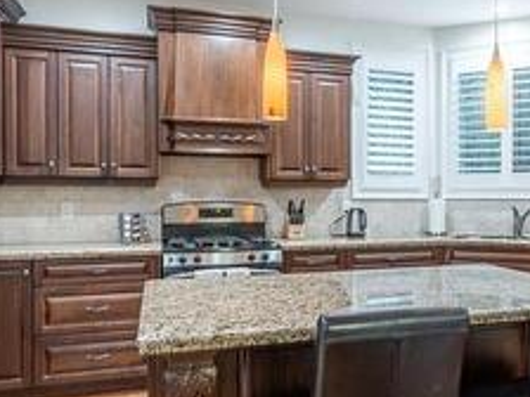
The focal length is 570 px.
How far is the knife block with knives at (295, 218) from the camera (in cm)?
469.9
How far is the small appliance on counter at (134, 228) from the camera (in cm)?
421.1
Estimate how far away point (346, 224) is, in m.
4.881
